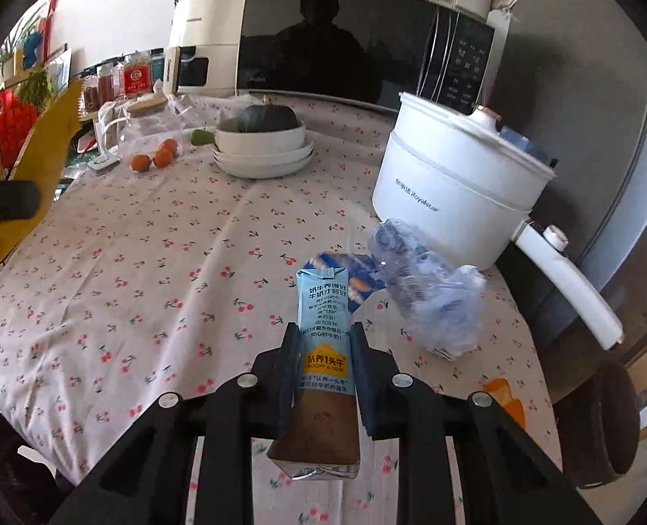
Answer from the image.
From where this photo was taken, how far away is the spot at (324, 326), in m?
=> From the lens, the spot at (324, 326) is about 0.113 m away.
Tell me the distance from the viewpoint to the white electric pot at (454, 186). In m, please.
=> Relative to the camera, the white electric pot at (454, 186) sits at a depth of 0.243 m.
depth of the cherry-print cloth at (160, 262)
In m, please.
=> The cherry-print cloth at (160, 262) has a depth from the camera of 0.250 m.
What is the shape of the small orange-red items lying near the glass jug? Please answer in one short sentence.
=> They are round.
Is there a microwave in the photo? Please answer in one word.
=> Yes
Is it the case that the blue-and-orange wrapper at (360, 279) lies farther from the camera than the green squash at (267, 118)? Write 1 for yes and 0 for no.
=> 0
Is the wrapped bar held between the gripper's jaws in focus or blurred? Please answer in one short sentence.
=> The wrapped bar is in reasonably clear focus.
